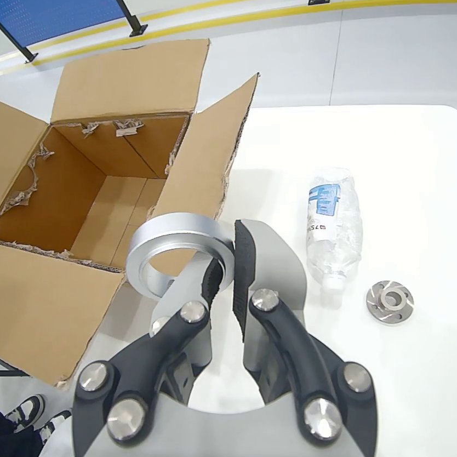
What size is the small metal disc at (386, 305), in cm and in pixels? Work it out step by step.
Actual size ≈ 5.8 cm
Endpoints: (374, 317), (405, 287)
Size in pixels = sqrt((405 - 374)^2 + (317 - 287)^2) = 43 px
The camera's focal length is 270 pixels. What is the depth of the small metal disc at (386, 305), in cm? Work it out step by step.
Depth = focal length * actual size / size in pixels = 270 * 5.8 / 43 = 36.4 cm
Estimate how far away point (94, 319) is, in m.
0.272
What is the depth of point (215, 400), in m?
0.368
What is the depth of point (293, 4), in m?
1.711
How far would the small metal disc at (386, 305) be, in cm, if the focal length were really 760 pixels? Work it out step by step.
Depth = focal length * actual size / size in pixels = 760 * 5.8 / 43 = 102.5 cm
